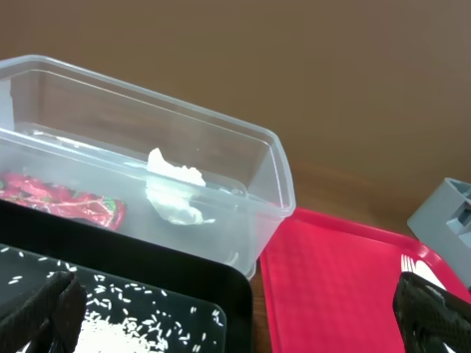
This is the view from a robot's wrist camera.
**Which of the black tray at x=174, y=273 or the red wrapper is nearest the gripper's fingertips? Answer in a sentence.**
Of the black tray and the red wrapper, the one closer to the gripper's fingertips is the black tray.

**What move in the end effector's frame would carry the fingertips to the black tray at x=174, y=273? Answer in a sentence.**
It's 2.3 inches left, 5.2 inches down and 5.7 inches forward in the gripper's frame.

